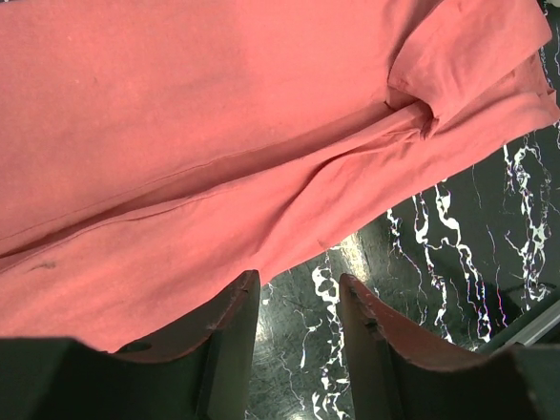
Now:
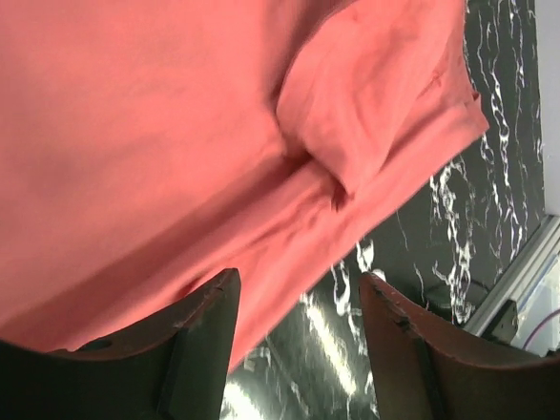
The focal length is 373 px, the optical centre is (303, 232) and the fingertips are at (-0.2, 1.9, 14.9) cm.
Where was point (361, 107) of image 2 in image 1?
[455, 68]
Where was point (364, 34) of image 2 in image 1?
[465, 21]
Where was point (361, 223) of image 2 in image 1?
[440, 167]
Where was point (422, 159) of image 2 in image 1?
[495, 128]
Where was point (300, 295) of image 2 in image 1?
[387, 210]
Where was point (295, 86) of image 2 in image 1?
[410, 47]
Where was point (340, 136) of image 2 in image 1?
[435, 79]
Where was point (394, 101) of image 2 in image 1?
[481, 69]
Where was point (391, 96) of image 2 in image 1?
[479, 65]
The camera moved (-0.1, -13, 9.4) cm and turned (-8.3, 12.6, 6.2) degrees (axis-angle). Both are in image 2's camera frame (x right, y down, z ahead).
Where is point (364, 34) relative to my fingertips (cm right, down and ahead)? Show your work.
Same point in image 1: (465, 21)
Lens distortion: small
With the camera's turn undone = (465, 21) rotated by (8.3, -12.6, -6.2) degrees = (359, -53)
Disparity in y = -53 - 34 = -87 px
Pixels from centre = -53 - 232 = -285 px
Depth = (focal length × move down - pixels from centre × move ahead) / disparity = (373 × (-13) - (-285) × 9.4) / (-87) = (-4849 - (-2679)) / (-87) = -2170 / (-87) = 24.9 cm
Right of the camera = (x - centre x) × depth / focal length = (364 - 303) × 24.9 / 373 = 4.1 cm
Down from the camera = (y - centre y) × depth / focal length = (34 - 232) × 24.9 / 373 = -13.2 cm
From the fingertips = (right, down, depth) - fingertips = (4.1, -13.2, 24.9) - (-0.2, 1.9, 14.9) = (4.3, -15.1, 10.0) cm
Would the fingertips close on that exact spot? no
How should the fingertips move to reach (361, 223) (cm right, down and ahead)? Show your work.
Same point in image 1: (440, 167)
Lens distortion: small
With the camera's turn undone = (440, 167) rotated by (8.3, -12.6, -6.2) degrees = (346, 104)
Disparity in y = 104 - 223 = -119 px
Pixels from centre = 104 - 232 = -128 px
Depth = (focal length × move down - pixels from centre × move ahead) / disparity = (373 × (-13) - (-128) × 9.4) / (-119) = (-4849 - (-1203.2)) / (-119) = -3645.8 / (-119) = 30.6 cm
Right of the camera = (x - centre x) × depth / focal length = (361 - 303) × 30.6 / 373 = 4.8 cm
Down from the camera = (y - centre y) × depth / focal length = (223 - 232) × 30.6 / 373 = -0.7 cm
From the fingertips = (right, down, depth) - fingertips = (4.8, -0.7, 30.6) - (-0.2, 1.9, 14.9) = (5.0, -2.6, 15.7) cm
Would the fingertips close on that exact spot? no
